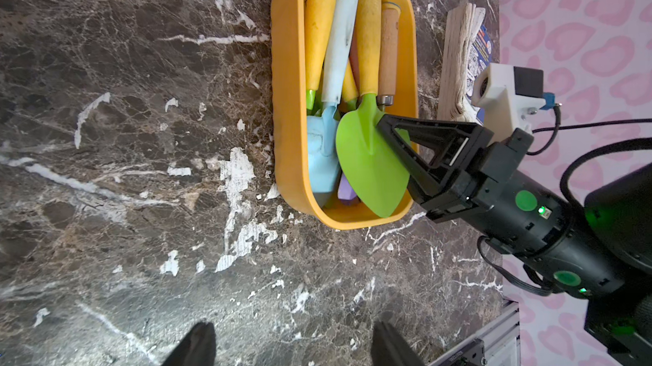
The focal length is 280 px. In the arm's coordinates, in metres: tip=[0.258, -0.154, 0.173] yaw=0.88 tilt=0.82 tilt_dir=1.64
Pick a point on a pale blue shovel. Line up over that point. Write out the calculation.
Pale blue shovel: pixel (323, 163)
Where the gripper would land: (167, 256)
Offset right in the image: about 0.125 m
Offset up in the image: about 0.073 m
Image right, in the arm's axes = (cos(yaw), sin(yaw)) = (cos(0.88), sin(0.88)) = (0.637, 0.771)
Image up, in the arm's axes = (-sin(yaw), cos(yaw)) = (-0.771, 0.637)
Move = offset right * image right + offset up * image up = 0.125 * (0.637, 0.771) + 0.073 * (-0.771, 0.637) = (0.023, 0.143) m
Target = tip + move = (0.258, -0.154) + (0.023, 0.143) = (0.281, -0.011) m
Distance to move = sqrt(0.023^2 + 0.143^2) = 0.145 m
Lined up before moving (within 0.02 m)? 0.145 >= 0.02, so no
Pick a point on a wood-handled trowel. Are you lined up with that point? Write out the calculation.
Wood-handled trowel: pixel (388, 53)
Where the gripper would land: (167, 256)
Offset right in the image: about 0.185 m
Offset up in the image: about 0.178 m
Image right, in the arm's axes = (cos(yaw), sin(yaw)) = (cos(0.88), sin(0.88)) = (0.637, 0.771)
Image up, in the arm's axes = (-sin(yaw), cos(yaw)) = (-0.771, 0.637)
Move = offset right * image right + offset up * image up = 0.185 * (0.637, 0.771) + 0.178 * (-0.771, 0.637) = (-0.019, 0.256) m
Target = tip + move = (0.258, -0.154) + (-0.019, 0.256) = (0.239, 0.102) m
Distance to move = sqrt((-0.019)^2 + 0.256^2) = 0.257 m
Lined up (within 0.02 m)? 0.257 >= 0.02, so no
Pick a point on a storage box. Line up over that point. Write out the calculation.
Storage box: pixel (277, 101)
Where the gripper would land: (167, 256)
Offset right in the image: about 0.088 m
Offset up in the image: about 0.127 m
Image right, in the arm's axes = (cos(yaw), sin(yaw)) = (cos(0.88), sin(0.88)) = (0.637, 0.771)
Image up, in the arm's axes = (-sin(yaw), cos(yaw)) = (-0.771, 0.637)
Move = offset right * image right + offset up * image up = 0.088 * (0.637, 0.771) + 0.127 * (-0.771, 0.637) = (-0.042, 0.149) m
Target = tip + move = (0.258, -0.154) + (-0.042, 0.149) = (0.216, -0.005) m
Distance to move = sqrt((-0.042)^2 + 0.149^2) = 0.155 m
Lined up before moving (within 0.02 m)? 0.155 >= 0.02, so no
